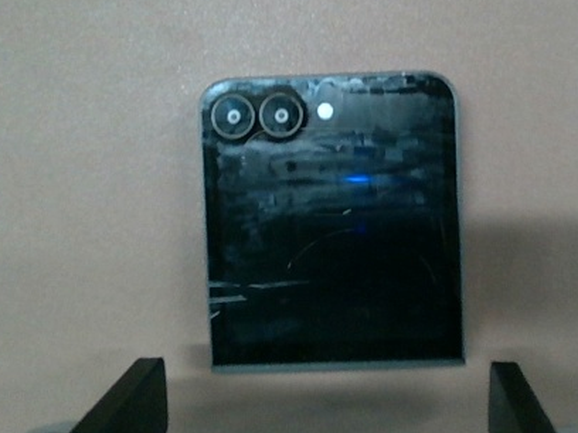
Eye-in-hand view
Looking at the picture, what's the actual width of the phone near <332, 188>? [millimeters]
Approximately 72 mm

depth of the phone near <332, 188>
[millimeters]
Approximately 156 mm

